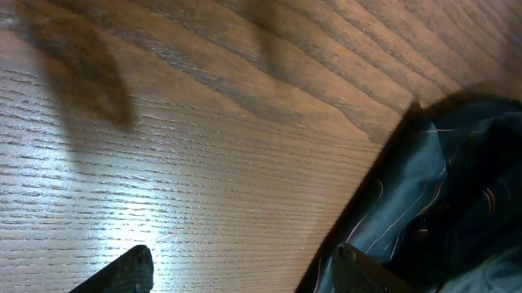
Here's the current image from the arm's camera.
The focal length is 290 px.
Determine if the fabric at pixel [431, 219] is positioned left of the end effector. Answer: No
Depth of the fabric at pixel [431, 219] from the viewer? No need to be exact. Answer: Maybe 8 inches.
